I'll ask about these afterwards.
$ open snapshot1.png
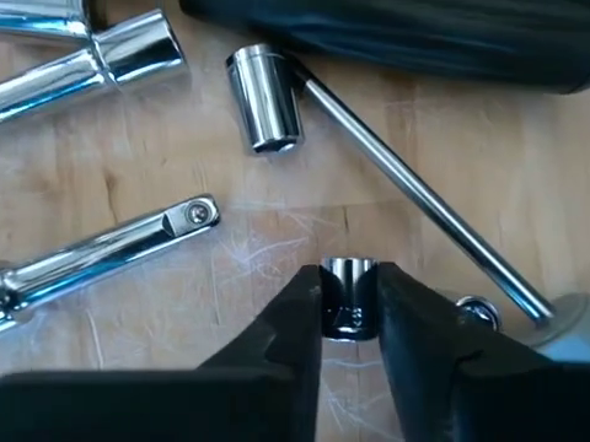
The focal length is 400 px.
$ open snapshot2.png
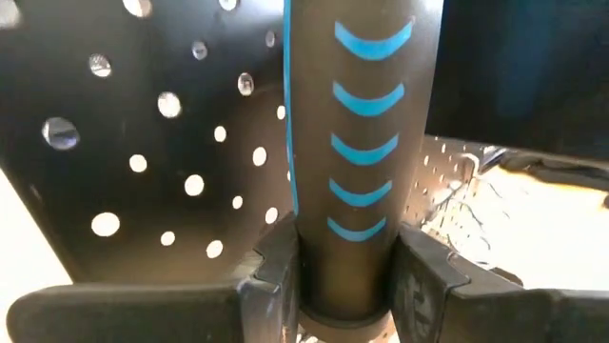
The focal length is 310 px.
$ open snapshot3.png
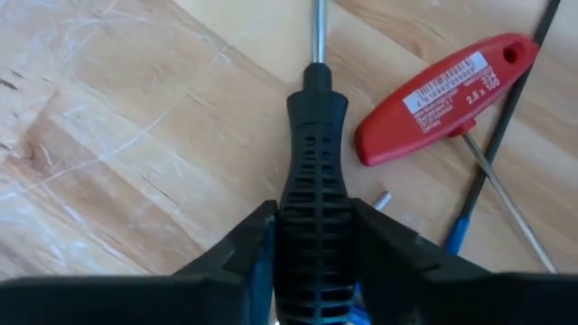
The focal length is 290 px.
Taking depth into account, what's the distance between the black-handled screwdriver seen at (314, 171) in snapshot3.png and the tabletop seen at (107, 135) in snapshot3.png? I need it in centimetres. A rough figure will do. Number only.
9
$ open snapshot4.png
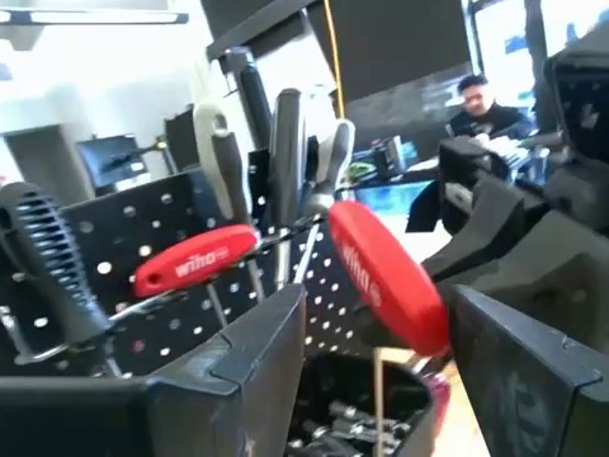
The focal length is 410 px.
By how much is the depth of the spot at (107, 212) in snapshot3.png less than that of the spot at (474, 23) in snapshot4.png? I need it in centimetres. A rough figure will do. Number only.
311
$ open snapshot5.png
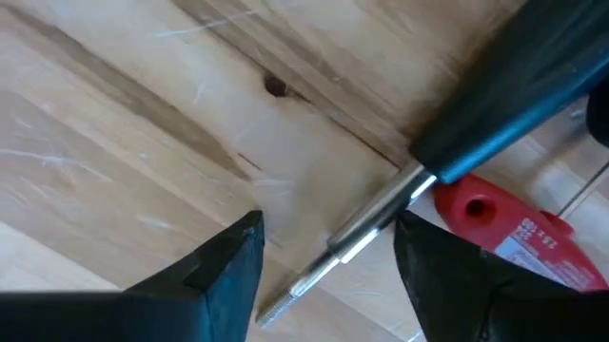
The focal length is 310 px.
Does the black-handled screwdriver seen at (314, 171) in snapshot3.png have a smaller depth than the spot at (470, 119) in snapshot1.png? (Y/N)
Y
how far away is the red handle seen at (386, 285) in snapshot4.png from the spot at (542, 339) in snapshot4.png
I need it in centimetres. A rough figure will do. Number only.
5
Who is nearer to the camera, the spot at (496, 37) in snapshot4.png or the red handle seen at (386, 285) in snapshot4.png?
red handle seen at (386, 285) in snapshot4.png
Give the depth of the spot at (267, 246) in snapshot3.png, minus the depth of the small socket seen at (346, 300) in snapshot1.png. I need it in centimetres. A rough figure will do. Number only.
-3
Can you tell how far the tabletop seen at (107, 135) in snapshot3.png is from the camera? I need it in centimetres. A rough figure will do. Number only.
12
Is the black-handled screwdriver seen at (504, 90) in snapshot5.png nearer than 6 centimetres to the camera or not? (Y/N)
N
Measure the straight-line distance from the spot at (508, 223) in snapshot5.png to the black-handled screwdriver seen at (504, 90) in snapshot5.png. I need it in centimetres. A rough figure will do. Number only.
4
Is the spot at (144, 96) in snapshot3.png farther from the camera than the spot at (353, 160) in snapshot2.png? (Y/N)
Y
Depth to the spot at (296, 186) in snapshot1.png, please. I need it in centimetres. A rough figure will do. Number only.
12
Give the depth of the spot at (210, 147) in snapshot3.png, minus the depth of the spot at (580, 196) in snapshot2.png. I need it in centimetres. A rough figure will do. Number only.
-30
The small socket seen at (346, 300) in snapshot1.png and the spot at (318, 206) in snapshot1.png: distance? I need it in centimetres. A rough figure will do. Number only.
3
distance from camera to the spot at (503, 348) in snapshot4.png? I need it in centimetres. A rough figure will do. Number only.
7
